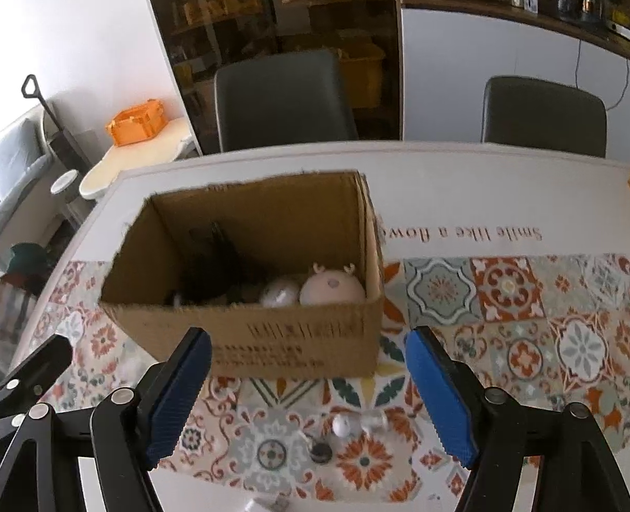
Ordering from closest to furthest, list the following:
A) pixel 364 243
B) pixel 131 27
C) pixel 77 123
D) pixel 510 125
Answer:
pixel 364 243 → pixel 510 125 → pixel 131 27 → pixel 77 123

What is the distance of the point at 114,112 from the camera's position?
1455 mm

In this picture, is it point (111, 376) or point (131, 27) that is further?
point (131, 27)

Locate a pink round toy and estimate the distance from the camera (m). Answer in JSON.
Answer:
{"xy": [332, 288], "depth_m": 0.333}

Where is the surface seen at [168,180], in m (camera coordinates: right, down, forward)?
(-0.308, -0.159, 0.611)

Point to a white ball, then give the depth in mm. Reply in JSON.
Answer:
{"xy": [278, 295], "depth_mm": 353}

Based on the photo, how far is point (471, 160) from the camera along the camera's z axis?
0.53 m

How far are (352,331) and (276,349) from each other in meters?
0.07

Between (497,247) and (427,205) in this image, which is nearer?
(497,247)

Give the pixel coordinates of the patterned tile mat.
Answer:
[578, 347]

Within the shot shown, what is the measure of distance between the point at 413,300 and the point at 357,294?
3.20 inches

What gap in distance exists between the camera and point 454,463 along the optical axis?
0.24 metres

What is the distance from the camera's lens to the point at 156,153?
124.3 cm

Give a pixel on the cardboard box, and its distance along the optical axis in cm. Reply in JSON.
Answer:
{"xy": [283, 353], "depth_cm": 25.5}

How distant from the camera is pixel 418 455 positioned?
0.25 meters

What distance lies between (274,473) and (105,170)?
1.51 m

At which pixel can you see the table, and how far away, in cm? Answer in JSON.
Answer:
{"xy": [485, 197], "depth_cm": 46.1}

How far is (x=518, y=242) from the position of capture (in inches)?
15.53

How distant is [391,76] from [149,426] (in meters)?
1.22

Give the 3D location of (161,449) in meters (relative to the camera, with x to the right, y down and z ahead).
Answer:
(-0.040, 0.051, 0.066)

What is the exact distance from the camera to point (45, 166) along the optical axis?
1.40 m

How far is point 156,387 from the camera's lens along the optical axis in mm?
76
